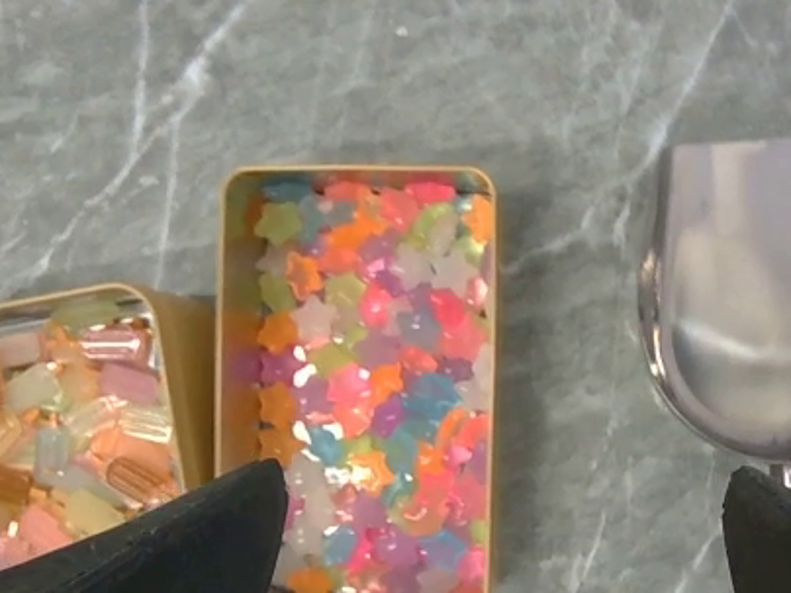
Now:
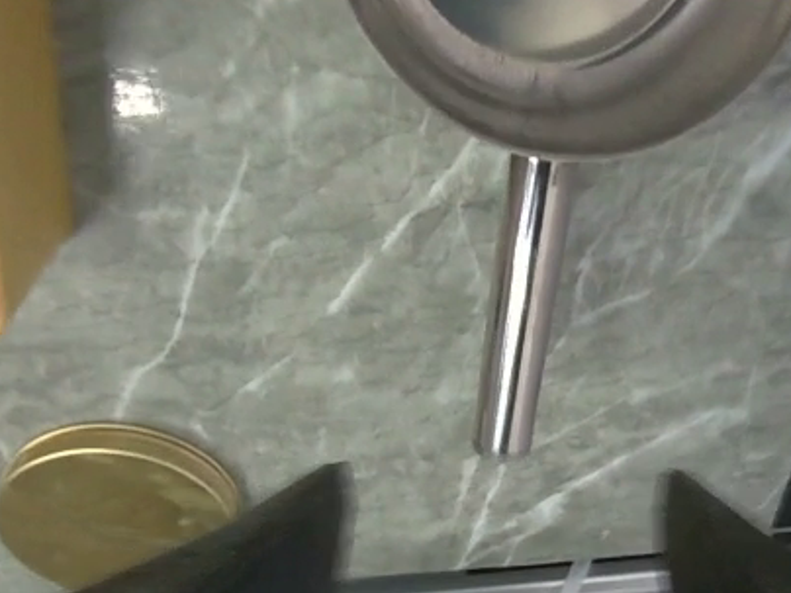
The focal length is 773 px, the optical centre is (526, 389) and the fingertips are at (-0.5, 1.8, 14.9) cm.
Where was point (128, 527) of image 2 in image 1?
out of view
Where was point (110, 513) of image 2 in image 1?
out of view
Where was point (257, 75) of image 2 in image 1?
[609, 466]
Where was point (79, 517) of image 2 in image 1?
out of view
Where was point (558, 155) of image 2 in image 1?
out of view
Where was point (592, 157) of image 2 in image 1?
out of view
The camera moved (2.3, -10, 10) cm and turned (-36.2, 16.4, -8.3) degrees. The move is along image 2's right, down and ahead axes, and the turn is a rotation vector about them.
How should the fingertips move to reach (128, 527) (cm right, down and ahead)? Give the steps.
Match in image 1: out of view, so can't triangulate
Depth by eye ≈ 28.3 cm
Right of the camera = (x − centre x) × depth ÷ focal length = (128 − 526) × 28.3 ÷ 773 = -14.6 cm
Down from the camera = (y − centre y) × depth ÷ focal length = (527 − 389) × 28.3 ÷ 773 = 5.1 cm
Offset = (right, down, depth) − fingertips = (-14.6, 5.1, 28.3) − (-0.5, 1.8, 14.9) = (-14.1, 3.3, 13.4) cm
Between the fingers? no
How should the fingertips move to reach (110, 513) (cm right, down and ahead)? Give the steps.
Match in image 1: out of view, so can't triangulate
Depth by eye ≈ 27.6 cm
Right of the camera ≈ -15.0 cm
Down from the camera ≈ 4.5 cm
Offset = (right, down, depth) − fingertips = (-15.0, 4.5, 27.6) − (-0.5, 1.8, 14.9) = (-14.5, 2.7, 12.7) cm
Between the fingers? no
